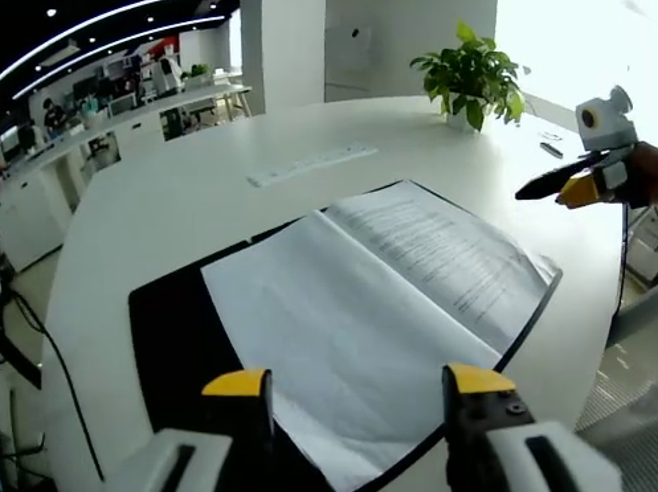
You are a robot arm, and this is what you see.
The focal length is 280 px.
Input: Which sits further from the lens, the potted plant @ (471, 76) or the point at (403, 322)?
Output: The potted plant @ (471, 76).
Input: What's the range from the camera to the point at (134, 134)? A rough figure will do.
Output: 164cm.
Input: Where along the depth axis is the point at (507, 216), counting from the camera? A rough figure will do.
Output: 39cm.
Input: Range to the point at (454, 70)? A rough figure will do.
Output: 67cm.
